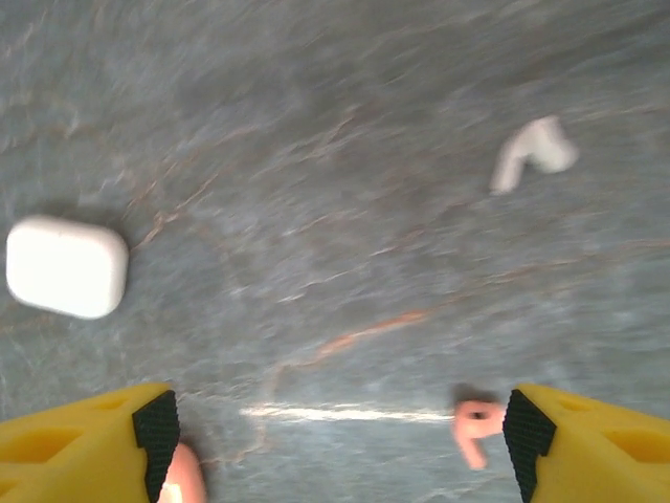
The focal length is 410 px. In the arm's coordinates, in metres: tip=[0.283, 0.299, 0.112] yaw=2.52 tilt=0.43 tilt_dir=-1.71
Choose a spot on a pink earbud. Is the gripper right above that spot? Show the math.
Pink earbud: pixel (476, 424)
Spot straight below the gripper: (384, 310)
Error right in the picture ~ 0.041 m
Error up in the picture ~ -0.045 m
Picture right, in the arm's axes = (cos(yaw), sin(yaw)) = (cos(2.52), sin(2.52)) = (-0.813, 0.582)
Picture up, in the arm's axes = (-sin(yaw), cos(yaw)) = (-0.582, -0.813)
Move = error right * picture right + error up * picture up = 0.041 * (-0.813, 0.582) + (-0.045) * (-0.582, -0.813) = (-0.007, 0.060) m
Goal = tip + move = (0.283, 0.299) + (-0.007, 0.060) = (0.276, 0.359) m
Distance to move = sqrt((-0.007)**2 + 0.060**2) = 0.060 m
Lined up (within 0.02 m)? 0.060 >= 0.02, so no
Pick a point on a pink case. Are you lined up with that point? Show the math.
Pink case: pixel (183, 477)
Spot straight below the gripper: (384, 310)
Error right in the picture ~ -0.094 m
Error up in the picture ~ -0.082 m
Picture right, in the arm's axes = (cos(yaw), sin(yaw)) = (cos(2.52), sin(2.52)) = (-0.813, 0.582)
Picture up, in the arm's axes = (-sin(yaw), cos(yaw)) = (-0.582, -0.813)
Move = error right * picture right + error up * picture up = -0.094 * (-0.813, 0.582) + (-0.082) * (-0.582, -0.813) = (0.124, 0.012) m
Goal = tip + move = (0.283, 0.299) + (0.124, 0.012) = (0.407, 0.311) m
Distance to move = sqrt(0.124**2 + 0.012**2) = 0.125 m
Lined up (within 0.02 m)? 0.125 >= 0.02, so no
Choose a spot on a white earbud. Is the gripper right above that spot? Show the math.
White earbud: pixel (534, 152)
Spot straight below the gripper: (384, 310)
Error right in the picture ~ 0.061 m
Error up in the picture ~ 0.068 m
Picture right, in the arm's axes = (cos(yaw), sin(yaw)) = (cos(2.52), sin(2.52)) = (-0.813, 0.582)
Picture up, in the arm's axes = (-sin(yaw), cos(yaw)) = (-0.582, -0.813)
Move = error right * picture right + error up * picture up = 0.061 * (-0.813, 0.582) + 0.068 * (-0.582, -0.813) = (-0.089, -0.020) m
Goal = tip + move = (0.283, 0.299) + (-0.089, -0.020) = (0.194, 0.279) m
Distance to move = sqrt((-0.089)**2 + (-0.020)**2) = 0.091 m
Lined up (within 0.02 m)? 0.091 >= 0.02, so no
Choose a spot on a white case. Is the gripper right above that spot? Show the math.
White case: pixel (66, 266)
Spot straight below the gripper: (384, 310)
Error right in the picture ~ -0.148 m
Error up in the picture ~ 0.019 m
Picture right, in the arm's axes = (cos(yaw), sin(yaw)) = (cos(2.52), sin(2.52)) = (-0.813, 0.582)
Picture up, in the arm's axes = (-sin(yaw), cos(yaw)) = (-0.582, -0.813)
Move = error right * picture right + error up * picture up = -0.148 * (-0.813, 0.582) + 0.019 * (-0.582, -0.813) = (0.109, -0.102) m
Goal = tip + move = (0.283, 0.299) + (0.109, -0.102) = (0.392, 0.197) m
Distance to move = sqrt(0.109**2 + (-0.102)**2) = 0.149 m
Lined up (within 0.02 m)? 0.149 >= 0.02, so no
